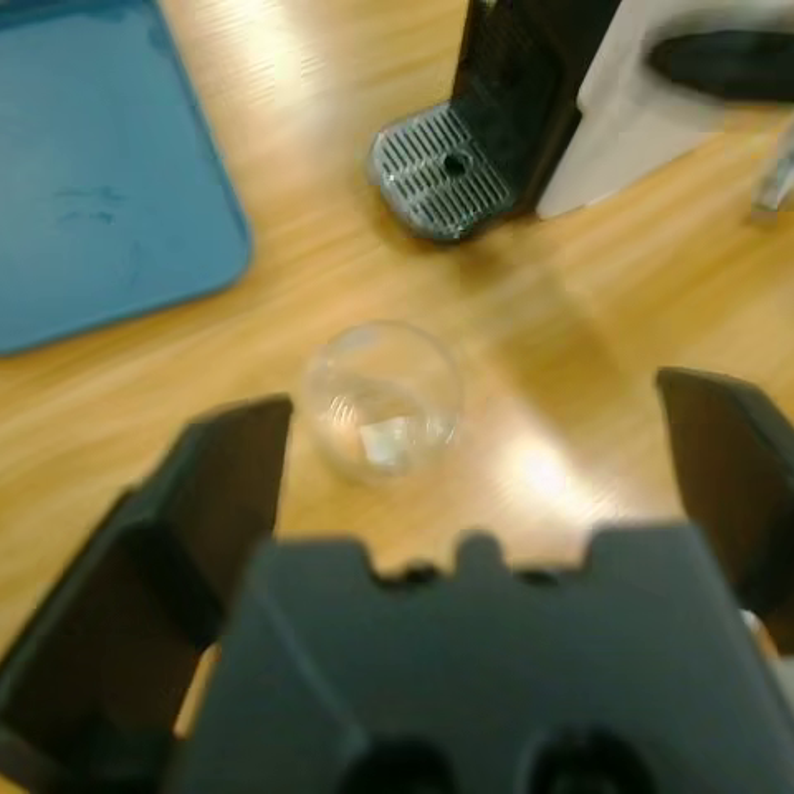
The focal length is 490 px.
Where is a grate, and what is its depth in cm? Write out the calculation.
Pixel: (435, 177)
Edges: (397, 124), (475, 229)
Size in pixels = sqrt((475 - 397)^2 + (229 - 124)^2) = 131 px
Real size: about 8.4 cm
Distance = focal length * real size / size in pixels = 490 * 8.4 / 131 = 31.4 cm
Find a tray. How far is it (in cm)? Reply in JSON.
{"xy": [86, 210], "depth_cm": 28.4}
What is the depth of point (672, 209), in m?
0.383
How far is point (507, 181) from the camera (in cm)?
32.3
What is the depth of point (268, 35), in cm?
33.6
